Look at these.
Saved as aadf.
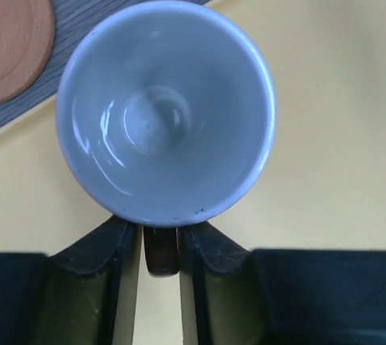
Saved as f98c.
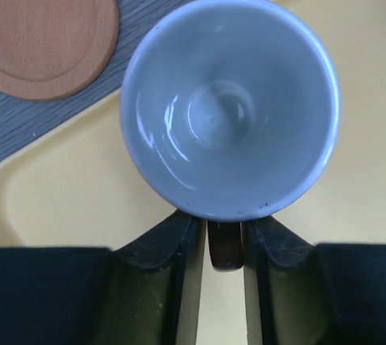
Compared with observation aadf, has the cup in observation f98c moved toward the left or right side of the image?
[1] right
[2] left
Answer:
1
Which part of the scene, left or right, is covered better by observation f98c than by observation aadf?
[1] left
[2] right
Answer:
1
